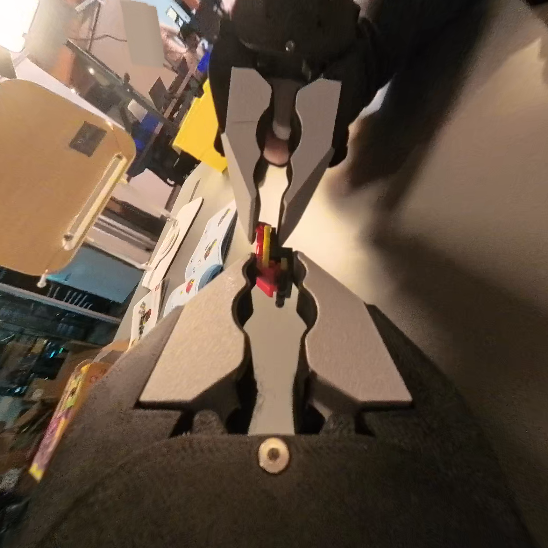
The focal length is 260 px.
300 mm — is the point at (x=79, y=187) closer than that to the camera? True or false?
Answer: false
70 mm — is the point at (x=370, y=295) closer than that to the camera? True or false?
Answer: false
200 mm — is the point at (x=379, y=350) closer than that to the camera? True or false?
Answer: true
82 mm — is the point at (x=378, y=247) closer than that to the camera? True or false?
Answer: false
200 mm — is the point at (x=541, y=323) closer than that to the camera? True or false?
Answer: true
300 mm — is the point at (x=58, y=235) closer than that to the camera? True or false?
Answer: false
